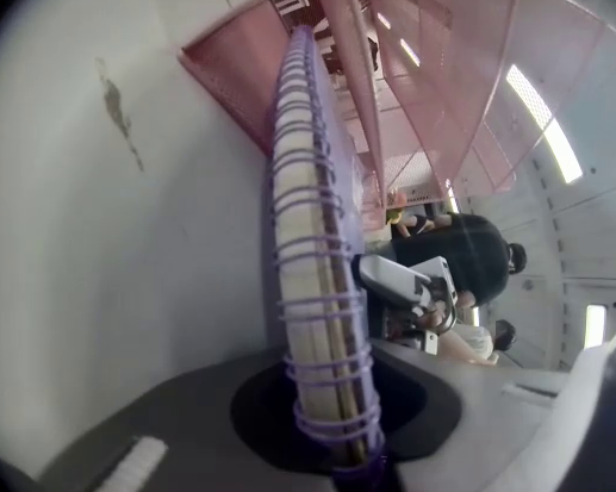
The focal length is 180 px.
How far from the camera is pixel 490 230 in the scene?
2.287 ft

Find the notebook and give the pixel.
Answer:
[319,296]

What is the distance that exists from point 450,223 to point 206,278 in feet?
3.76

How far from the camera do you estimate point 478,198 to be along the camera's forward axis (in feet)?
7.86

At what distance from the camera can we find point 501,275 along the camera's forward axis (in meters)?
0.59

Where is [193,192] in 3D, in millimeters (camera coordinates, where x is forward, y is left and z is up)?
(72, 50, 23)

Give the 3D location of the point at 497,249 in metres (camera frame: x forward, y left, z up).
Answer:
(0.639, -0.979, -0.009)

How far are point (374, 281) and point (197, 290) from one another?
127 millimetres

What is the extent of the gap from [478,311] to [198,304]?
13.146 feet

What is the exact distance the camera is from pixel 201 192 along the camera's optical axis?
76mm

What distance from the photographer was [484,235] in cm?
69.4

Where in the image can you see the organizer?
(449, 81)

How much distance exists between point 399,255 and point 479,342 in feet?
2.64

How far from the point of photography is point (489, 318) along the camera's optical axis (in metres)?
2.34

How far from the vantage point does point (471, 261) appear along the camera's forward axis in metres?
0.69

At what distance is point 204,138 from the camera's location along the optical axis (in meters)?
0.08
